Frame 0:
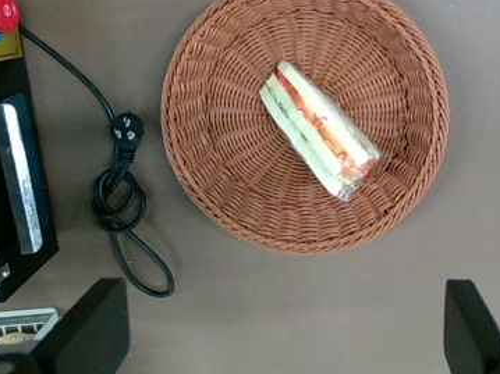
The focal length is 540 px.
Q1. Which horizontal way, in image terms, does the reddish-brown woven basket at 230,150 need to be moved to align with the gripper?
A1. Right.

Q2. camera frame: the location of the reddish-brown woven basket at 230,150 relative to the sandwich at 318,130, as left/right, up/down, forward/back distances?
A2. 9.9 cm left / 2.4 cm down / 9.1 cm forward.

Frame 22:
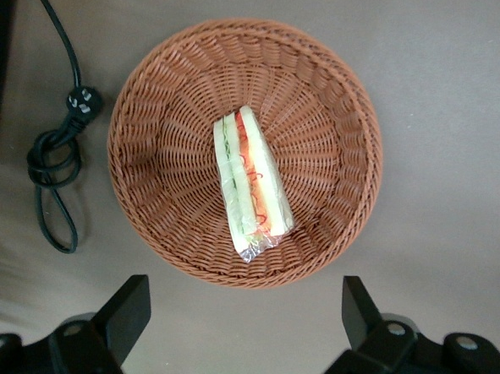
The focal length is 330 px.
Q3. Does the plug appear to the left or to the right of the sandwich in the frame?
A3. Left.

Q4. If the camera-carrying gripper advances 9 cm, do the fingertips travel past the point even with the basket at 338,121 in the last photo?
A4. No.

